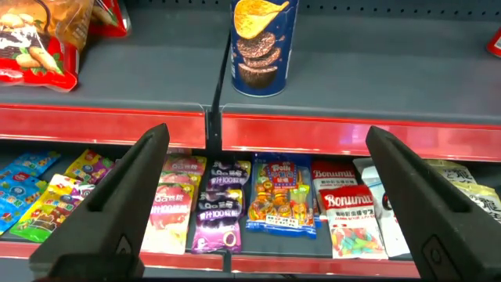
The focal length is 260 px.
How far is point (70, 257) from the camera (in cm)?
6.2
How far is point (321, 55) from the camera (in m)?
0.353
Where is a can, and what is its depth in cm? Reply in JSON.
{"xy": [263, 18], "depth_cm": 21.9}
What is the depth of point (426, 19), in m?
0.464
